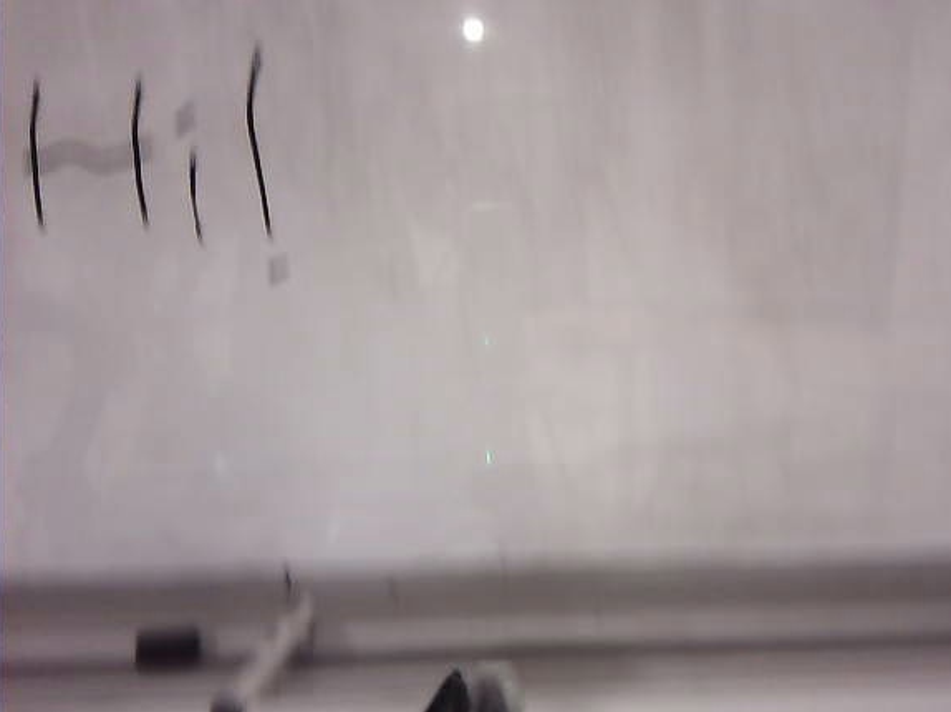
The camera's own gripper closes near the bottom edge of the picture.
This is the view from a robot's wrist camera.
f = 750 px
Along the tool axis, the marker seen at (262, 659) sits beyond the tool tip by 196 mm.
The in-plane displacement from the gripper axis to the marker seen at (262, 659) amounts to 136 mm left and 239 mm down.
